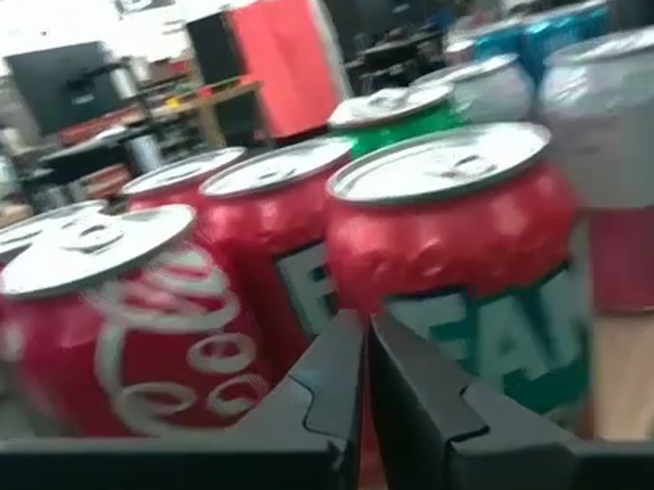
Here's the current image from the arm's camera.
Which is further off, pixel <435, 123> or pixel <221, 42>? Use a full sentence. Between pixel <435, 123> and pixel <221, 42>, the one lying at greater depth is pixel <221, 42>.
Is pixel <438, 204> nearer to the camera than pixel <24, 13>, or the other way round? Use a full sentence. Between pixel <24, 13> and pixel <438, 204>, the lens is nearest to pixel <438, 204>.
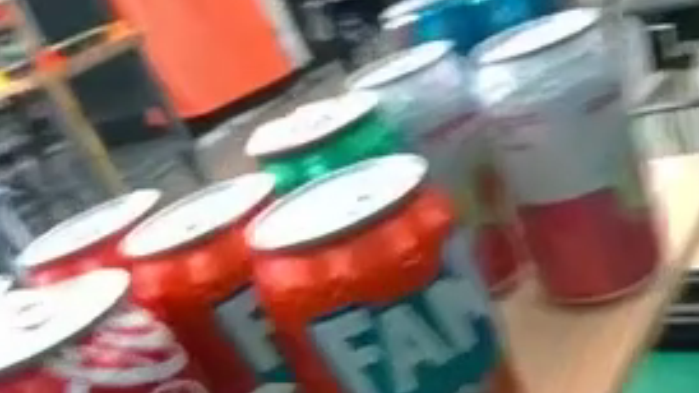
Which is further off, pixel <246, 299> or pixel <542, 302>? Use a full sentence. Between pixel <246, 299> and pixel <542, 302>, the one lying at greater depth is pixel <542, 302>.
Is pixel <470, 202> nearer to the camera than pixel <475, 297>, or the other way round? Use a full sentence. Between pixel <475, 297> and pixel <470, 202>, the lens is nearest to pixel <475, 297>.
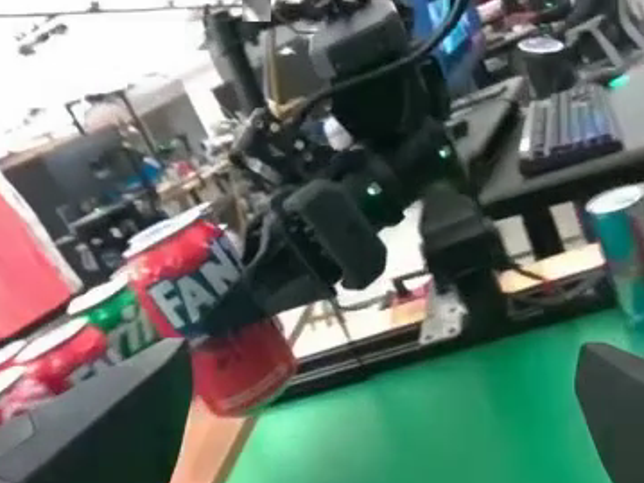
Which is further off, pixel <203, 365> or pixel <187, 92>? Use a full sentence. Between pixel <203, 365> and pixel <187, 92>, the one lying at greater depth is pixel <187, 92>.
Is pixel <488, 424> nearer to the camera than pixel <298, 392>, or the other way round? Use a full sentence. Between pixel <298, 392> and pixel <488, 424>, the lens is nearest to pixel <488, 424>.
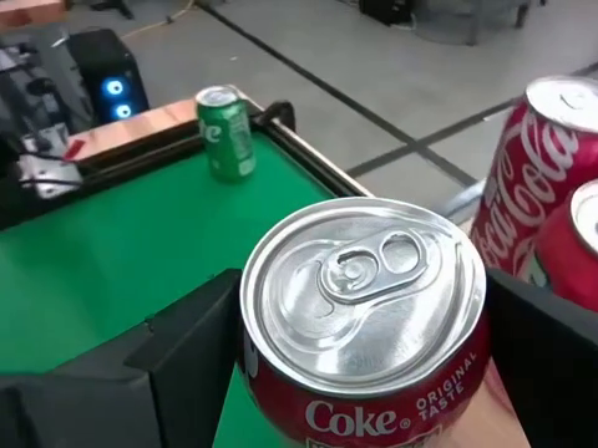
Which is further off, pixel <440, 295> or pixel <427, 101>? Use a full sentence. Between pixel <440, 295> and pixel <427, 101>, the one lying at greater depth is pixel <427, 101>.
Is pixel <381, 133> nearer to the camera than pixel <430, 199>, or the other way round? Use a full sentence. Between pixel <430, 199> and pixel <381, 133>, the lens is nearest to pixel <430, 199>.
